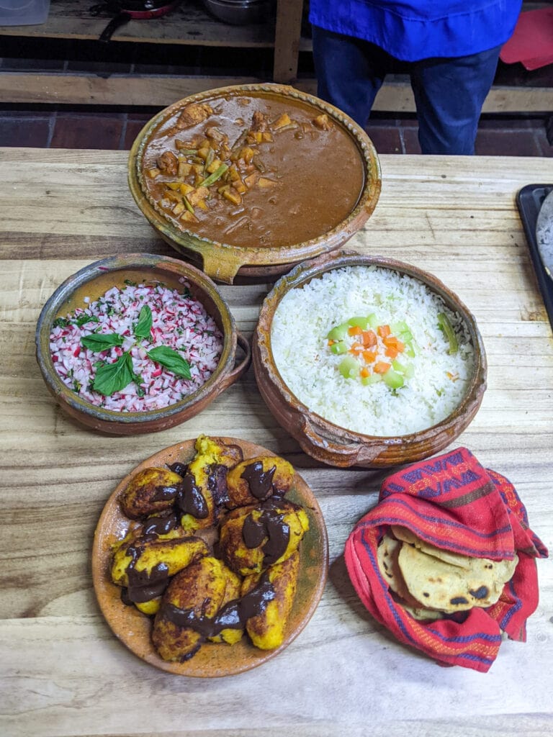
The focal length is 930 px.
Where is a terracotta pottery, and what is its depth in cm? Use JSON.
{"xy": [256, 256], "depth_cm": 118.3}
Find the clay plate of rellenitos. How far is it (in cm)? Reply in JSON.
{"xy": [207, 651], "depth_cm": 99.3}
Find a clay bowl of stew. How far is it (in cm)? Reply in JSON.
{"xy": [254, 179], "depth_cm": 126.1}
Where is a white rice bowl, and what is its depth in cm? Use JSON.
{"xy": [348, 393], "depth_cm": 112.9}
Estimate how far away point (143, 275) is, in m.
1.188
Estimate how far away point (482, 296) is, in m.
1.300
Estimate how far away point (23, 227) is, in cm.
131.4
